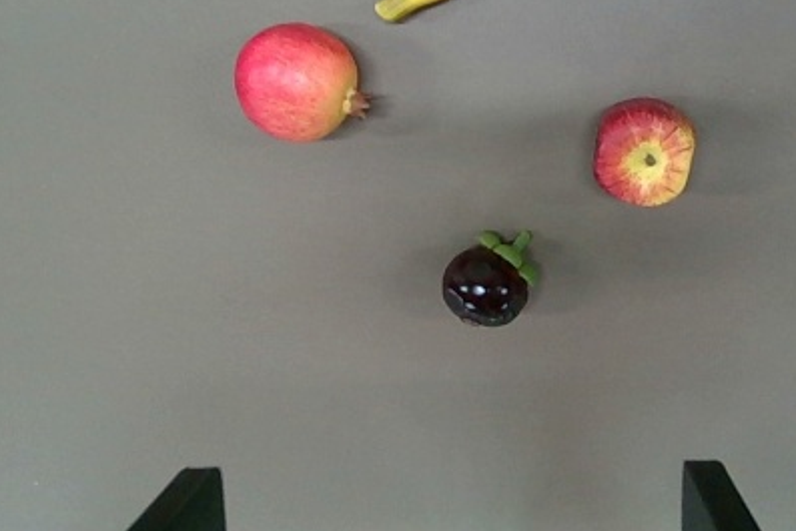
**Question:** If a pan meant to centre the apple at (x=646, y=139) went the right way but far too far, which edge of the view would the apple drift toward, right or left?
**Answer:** left

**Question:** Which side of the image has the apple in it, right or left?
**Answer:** right

